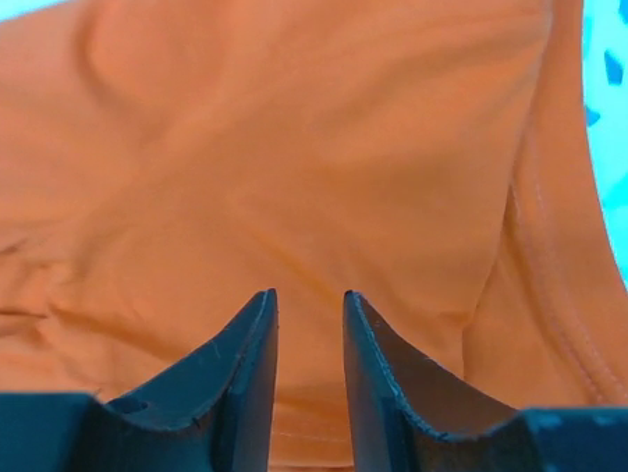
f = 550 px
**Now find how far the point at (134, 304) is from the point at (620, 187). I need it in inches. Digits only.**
7.4

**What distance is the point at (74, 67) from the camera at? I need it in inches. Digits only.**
7.7

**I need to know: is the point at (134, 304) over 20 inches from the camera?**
No.

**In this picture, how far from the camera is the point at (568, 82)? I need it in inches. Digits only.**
7.5

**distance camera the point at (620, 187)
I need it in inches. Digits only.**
7.8

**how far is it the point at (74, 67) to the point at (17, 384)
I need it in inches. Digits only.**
5.5

